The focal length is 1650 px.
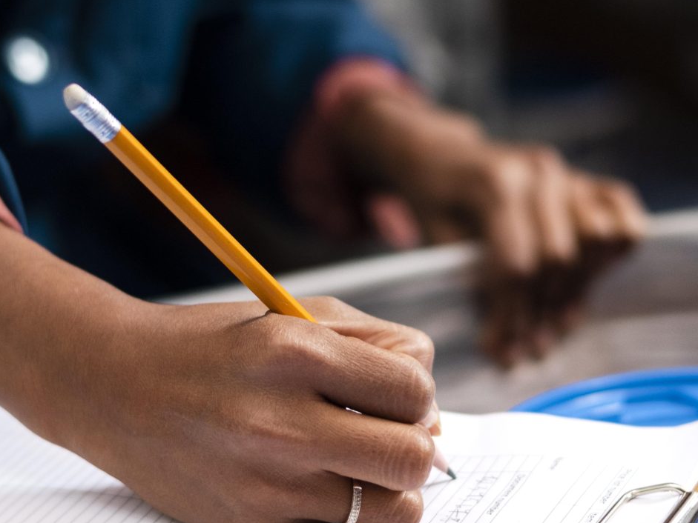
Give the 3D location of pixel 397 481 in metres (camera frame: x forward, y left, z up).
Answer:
(0.60, -0.02, -0.08)

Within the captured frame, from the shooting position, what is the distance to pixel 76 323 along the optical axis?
662 mm

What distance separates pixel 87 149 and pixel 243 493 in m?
0.63

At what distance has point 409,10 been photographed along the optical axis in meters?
2.10

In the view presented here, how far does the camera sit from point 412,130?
1.20 meters

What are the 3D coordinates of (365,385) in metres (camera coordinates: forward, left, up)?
(0.60, -0.01, -0.05)

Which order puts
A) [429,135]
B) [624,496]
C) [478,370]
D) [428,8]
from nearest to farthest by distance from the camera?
[624,496], [478,370], [429,135], [428,8]

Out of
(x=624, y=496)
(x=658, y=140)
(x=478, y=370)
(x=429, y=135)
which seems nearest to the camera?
(x=624, y=496)

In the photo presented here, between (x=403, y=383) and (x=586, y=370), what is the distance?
13.4 inches

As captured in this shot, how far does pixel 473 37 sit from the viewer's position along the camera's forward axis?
2231 millimetres

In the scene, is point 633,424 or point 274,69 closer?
point 633,424

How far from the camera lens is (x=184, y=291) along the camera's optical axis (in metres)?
1.38

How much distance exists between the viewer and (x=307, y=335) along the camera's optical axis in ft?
1.99

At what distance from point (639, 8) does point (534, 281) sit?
1.72m

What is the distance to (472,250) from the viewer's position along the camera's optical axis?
42.5 inches

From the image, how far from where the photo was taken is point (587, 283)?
1053 millimetres

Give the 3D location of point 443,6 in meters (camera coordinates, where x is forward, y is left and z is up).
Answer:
(2.21, -0.13, 0.34)

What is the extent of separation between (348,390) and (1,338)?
166 millimetres

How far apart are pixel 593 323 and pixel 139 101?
40 cm

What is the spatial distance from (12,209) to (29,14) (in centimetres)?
41

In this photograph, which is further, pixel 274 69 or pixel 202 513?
pixel 274 69

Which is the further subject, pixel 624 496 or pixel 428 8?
pixel 428 8

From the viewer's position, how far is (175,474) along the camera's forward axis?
0.62 meters
